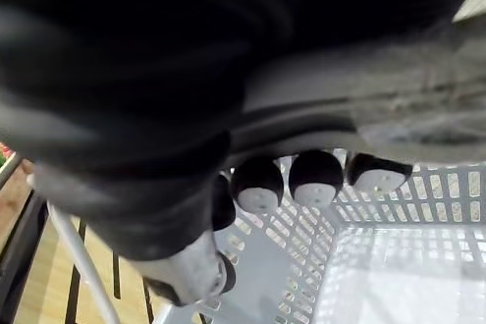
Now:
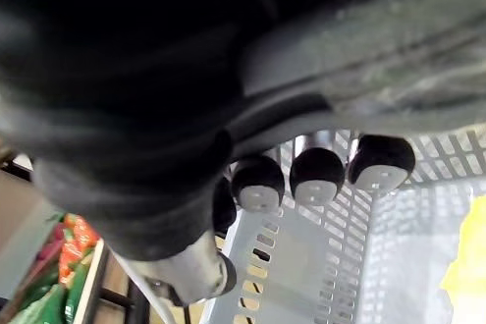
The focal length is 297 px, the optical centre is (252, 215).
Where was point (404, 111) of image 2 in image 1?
on the gripper
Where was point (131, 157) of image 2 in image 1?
on the gripper
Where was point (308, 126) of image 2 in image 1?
on the gripper
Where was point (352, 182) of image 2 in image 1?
on the gripper
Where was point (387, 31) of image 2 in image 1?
moved
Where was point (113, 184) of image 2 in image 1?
on the gripper
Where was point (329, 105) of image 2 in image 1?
on the gripper
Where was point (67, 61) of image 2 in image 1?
on the gripper
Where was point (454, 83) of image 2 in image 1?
on the gripper
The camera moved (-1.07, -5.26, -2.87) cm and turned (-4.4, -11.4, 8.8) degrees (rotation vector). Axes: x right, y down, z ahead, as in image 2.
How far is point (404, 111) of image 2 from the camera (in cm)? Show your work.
Same point in image 1: it moves with the camera, so can't triangulate
Depth by eye ≈ 7.0 cm
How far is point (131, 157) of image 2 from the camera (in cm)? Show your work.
Same point in image 1: it moves with the camera, so can't triangulate
Depth by eye ≈ 5.4 cm
